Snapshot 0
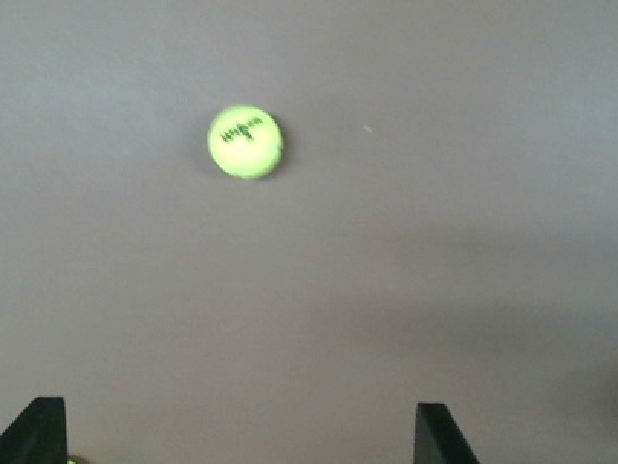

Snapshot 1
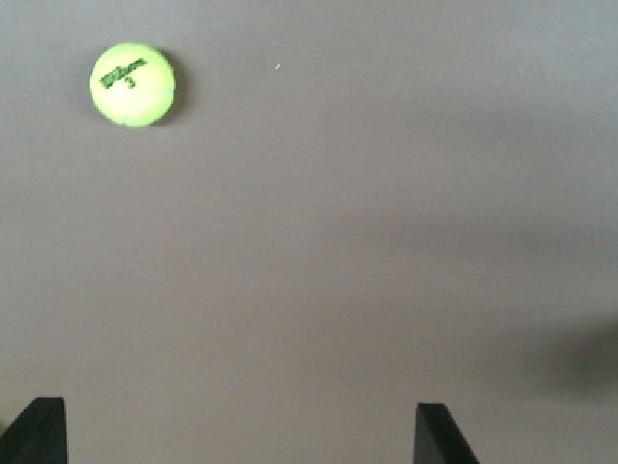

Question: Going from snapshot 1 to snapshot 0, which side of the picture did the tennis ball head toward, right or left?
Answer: right

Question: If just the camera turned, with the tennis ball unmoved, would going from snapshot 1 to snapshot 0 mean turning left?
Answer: yes

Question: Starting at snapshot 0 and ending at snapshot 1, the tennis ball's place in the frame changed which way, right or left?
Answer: left

